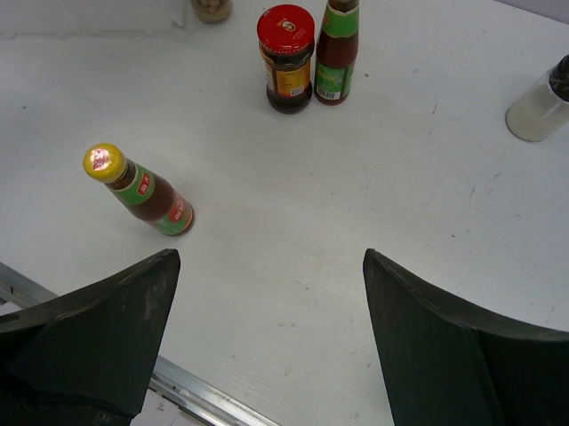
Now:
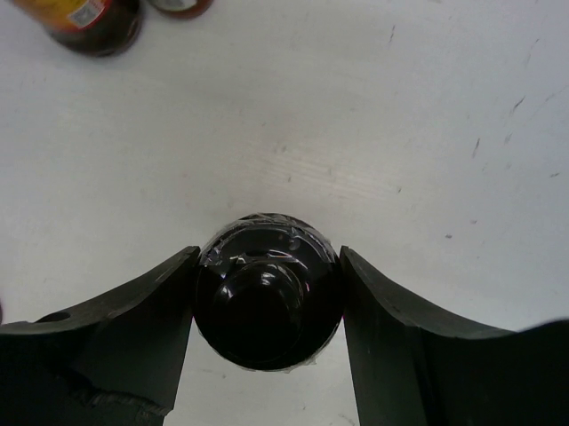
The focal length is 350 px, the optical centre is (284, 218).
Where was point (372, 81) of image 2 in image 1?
[419, 149]
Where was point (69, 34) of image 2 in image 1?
[285, 98]
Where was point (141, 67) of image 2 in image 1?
[303, 120]
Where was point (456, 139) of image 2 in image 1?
[461, 186]
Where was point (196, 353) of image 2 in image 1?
[294, 269]
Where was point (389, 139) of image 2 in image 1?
[424, 178]
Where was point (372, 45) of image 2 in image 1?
[421, 133]
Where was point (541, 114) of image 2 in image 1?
[510, 183]
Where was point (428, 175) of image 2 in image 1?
[444, 200]
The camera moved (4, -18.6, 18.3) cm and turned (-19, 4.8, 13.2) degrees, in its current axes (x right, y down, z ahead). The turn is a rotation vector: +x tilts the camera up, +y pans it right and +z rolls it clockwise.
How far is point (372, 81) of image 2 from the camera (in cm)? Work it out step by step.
Same point in image 1: (419, 149)
Lens distortion: small
Corrected for the turn = (419, 149) rotated by (19, -4.8, -13.2) degrees = (368, -11)
Parallax in y = -11 − 81 = -92 px
Pixels from centre = -11 − 218 = -229 px
Depth = (focal length × move down − pixels from centre × move ahead) ÷ parallax = (350 × (-18.6) − (-229) × 18.3) ÷ (-92) = (-6510 − (-4190.7)) ÷ (-92) = -2319.3 ÷ (-92) = 25.2 cm
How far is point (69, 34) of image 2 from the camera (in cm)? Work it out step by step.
Same point in image 1: (285, 98)
Lens distortion: small
Corrected for the turn = (285, 98) rotated by (19, -4.8, -13.2) degrees = (204, -48)
Parallax in x = 204 − 69 = 135 px
Pixels from centre = 204 − 284 = -80 px
Depth = (focal length × move right − pixels from centre × move ahead) ÷ parallax = (350 × 4 − (-80) × 18.3) ÷ 135 = (1400 − (-1464)) ÷ 135 = 2864 ÷ 135 = 21.2 cm
